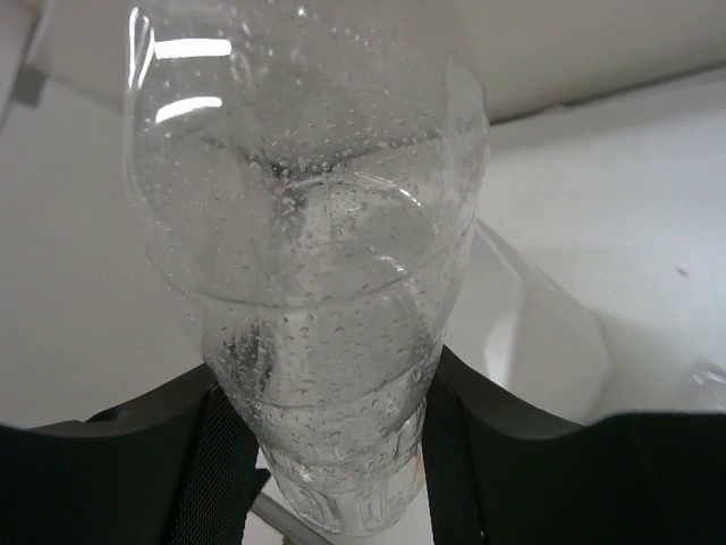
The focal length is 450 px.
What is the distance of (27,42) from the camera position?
2.143 ft

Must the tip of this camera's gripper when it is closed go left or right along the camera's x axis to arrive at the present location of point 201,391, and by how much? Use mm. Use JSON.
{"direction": "left", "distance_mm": 27}

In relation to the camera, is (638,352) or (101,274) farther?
(101,274)

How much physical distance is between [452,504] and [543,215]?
1.884 feet

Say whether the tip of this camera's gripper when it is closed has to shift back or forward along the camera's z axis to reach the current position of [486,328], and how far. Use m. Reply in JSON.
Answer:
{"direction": "forward", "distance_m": 0.451}

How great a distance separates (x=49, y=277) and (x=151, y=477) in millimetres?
835

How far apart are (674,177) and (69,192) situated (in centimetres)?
88.5

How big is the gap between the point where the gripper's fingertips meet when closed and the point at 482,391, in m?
0.07

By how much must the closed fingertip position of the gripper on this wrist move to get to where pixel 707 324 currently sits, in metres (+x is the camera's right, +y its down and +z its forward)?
(0.353, 0.028, 0.293)

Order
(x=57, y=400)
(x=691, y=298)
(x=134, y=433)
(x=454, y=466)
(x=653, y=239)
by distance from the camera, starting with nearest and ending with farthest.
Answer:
(x=134, y=433) → (x=454, y=466) → (x=691, y=298) → (x=653, y=239) → (x=57, y=400)

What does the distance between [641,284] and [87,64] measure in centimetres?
86.0

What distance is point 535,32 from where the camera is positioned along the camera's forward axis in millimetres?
483

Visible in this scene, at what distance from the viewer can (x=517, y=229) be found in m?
0.61

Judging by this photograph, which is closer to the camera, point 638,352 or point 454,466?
point 454,466

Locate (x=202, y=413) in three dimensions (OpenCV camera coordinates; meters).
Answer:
(-0.030, 0.025, 0.082)

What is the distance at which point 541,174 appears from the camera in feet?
1.99

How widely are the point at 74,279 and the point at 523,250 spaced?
73.5cm

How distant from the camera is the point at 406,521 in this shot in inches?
25.25

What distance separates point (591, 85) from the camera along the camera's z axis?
0.56 metres

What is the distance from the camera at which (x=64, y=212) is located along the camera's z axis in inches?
29.26

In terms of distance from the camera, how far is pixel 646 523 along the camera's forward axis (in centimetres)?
3.1

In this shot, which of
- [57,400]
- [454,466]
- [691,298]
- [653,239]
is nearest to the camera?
[454,466]

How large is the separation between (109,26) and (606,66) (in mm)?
659

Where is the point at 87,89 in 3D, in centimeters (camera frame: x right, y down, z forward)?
(-47.5, -32.8, 75.8)

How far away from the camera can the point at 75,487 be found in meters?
0.05

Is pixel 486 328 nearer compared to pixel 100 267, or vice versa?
pixel 486 328

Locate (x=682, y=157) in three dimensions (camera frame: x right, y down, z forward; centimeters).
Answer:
(35.5, -13.6, 48.9)
